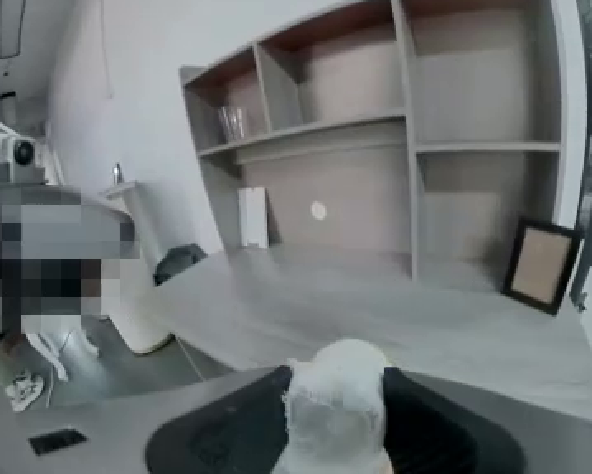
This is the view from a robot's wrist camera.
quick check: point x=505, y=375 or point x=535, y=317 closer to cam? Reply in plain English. The closer one is point x=505, y=375.
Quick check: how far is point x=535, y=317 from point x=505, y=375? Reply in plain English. roughly 0.152 metres
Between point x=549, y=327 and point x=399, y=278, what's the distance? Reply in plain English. I get 0.317 metres.
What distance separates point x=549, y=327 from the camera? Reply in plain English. Somewhere near 0.263 metres.
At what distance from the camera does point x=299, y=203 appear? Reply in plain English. Looks like 0.773 metres.
